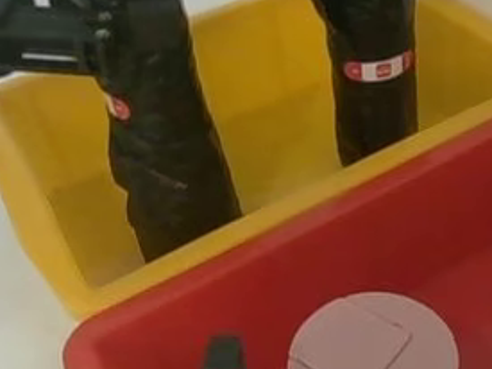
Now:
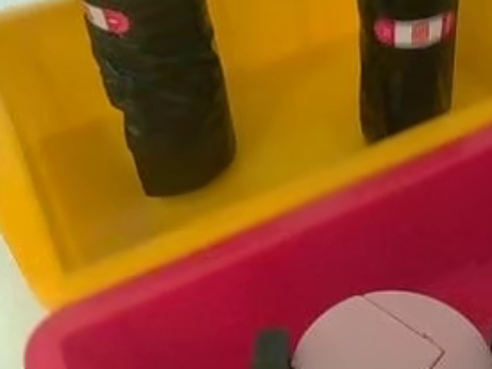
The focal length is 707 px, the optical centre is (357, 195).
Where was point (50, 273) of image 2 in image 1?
[79, 290]
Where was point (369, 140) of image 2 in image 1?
[344, 164]
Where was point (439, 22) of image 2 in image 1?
[399, 59]
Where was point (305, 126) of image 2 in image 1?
[289, 162]
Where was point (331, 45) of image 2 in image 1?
[308, 90]
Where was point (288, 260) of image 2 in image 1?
[283, 266]
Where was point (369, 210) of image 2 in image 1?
[349, 219]
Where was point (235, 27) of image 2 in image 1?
[220, 80]
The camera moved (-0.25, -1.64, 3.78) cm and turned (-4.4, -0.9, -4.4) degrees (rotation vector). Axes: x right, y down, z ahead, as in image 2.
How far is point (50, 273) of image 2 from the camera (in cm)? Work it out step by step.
In image 1: (79, 290)
Lens distortion: small
Without the rotation = (79, 290) rotated by (4.4, 0.9, 4.4) degrees = (89, 214)
Parallax in y = 214 - 273 = -59 px
Pixels from centre = 214 - 195 = 19 px
Depth = (focal length · move down - pixels from centre · move ahead) / parallax = (707 · (-1.64) - 19 · 3.78) / (-59) = (-1159.48 - 71.82) / (-59) = -1231.3 / (-59) = 20.9 cm
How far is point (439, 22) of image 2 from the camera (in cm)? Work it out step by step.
In image 1: (399, 59)
Lens distortion: small
Without the rotation = (399, 59) rotated by (4.4, 0.9, 4.4) degrees = (424, 6)
Parallax in y = 6 - 22 = -16 px
Pixels from centre = 6 - 195 = -189 px
Depth = (focal length · move down - pixels from centre · move ahead) / parallax = (707 · (-1.64) - (-189) · 3.78) / (-16) = (-1159.48 - (-714.42)) / (-16) = -445.06 / (-16) = 27.8 cm
